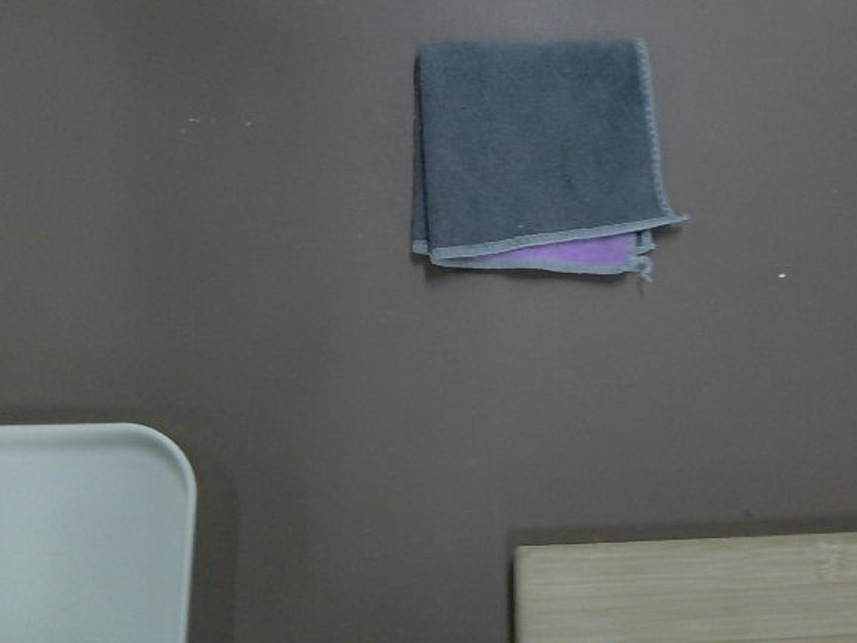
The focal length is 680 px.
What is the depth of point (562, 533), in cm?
32.4
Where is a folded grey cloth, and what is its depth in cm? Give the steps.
Pixel: (534, 148)
Endpoints: (415, 154), (660, 161)
Apparent size = √((660 - 415)² + (161 - 154)²) = 245 px
Real size ≈ 12.9 cm
Distance = focal length × real size / apparent size = 680 × 12.9 / 245 = 35.8 cm
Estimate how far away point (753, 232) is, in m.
0.37
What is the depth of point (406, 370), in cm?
33.6
